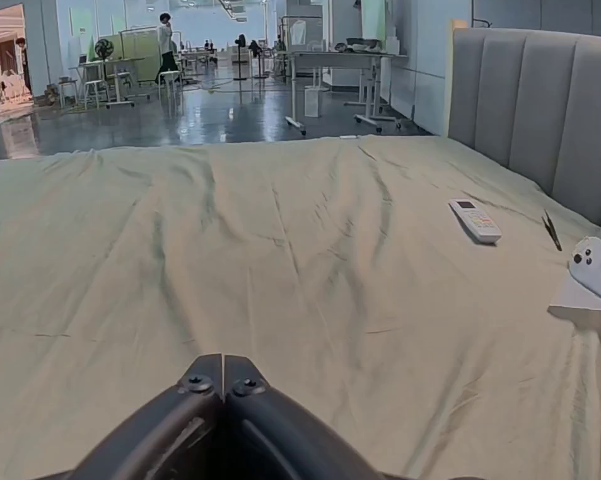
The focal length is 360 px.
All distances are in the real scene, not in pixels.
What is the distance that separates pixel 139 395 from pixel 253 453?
255 millimetres

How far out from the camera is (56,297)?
36.5 centimetres

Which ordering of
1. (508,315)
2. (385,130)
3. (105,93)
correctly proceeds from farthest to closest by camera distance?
(105,93)
(385,130)
(508,315)

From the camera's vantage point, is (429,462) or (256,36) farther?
(256,36)

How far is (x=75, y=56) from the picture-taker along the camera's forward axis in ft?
17.482

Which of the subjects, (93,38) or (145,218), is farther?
(93,38)

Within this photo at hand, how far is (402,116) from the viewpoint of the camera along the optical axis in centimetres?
383.0

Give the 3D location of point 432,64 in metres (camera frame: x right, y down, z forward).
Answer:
(1.260, -1.531, 2.893)

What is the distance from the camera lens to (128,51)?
17.563 feet

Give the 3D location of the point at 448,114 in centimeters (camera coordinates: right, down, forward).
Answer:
(49.2, -38.8, 106.6)

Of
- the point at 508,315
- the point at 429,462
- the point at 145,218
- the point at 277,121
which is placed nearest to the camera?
the point at 429,462

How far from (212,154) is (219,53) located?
631.0 centimetres

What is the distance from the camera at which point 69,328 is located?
0.326 metres

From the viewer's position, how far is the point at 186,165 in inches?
31.43

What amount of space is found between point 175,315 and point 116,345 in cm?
7.3

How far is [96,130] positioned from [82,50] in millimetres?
3638

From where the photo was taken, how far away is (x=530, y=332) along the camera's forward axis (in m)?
0.362

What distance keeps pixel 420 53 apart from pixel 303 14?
4.198 m

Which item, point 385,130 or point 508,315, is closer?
point 508,315

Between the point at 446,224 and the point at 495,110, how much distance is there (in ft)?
1.577

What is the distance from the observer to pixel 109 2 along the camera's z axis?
5.369 metres

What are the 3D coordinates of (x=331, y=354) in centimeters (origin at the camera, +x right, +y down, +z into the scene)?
(3.3, 11.1, 34.0)

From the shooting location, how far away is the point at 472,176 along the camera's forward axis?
780 millimetres
